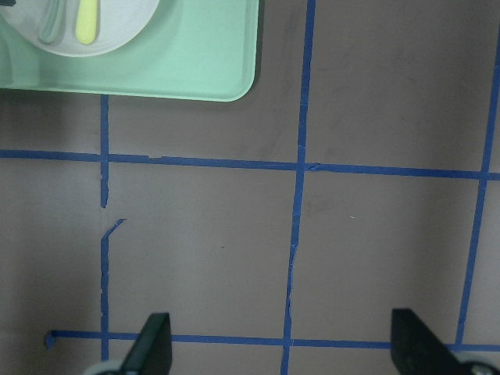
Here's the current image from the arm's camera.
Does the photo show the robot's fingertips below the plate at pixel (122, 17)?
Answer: Yes
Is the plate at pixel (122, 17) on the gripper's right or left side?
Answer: Left
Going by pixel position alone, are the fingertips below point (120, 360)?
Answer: No
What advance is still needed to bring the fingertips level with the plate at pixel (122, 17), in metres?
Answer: About 0.285 metres
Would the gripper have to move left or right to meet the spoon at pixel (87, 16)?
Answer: Left
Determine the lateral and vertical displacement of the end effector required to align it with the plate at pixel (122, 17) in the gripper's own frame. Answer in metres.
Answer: 0.165 metres to the left, 0.229 metres up
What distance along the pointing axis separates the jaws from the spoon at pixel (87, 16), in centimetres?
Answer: About 27.9 centimetres
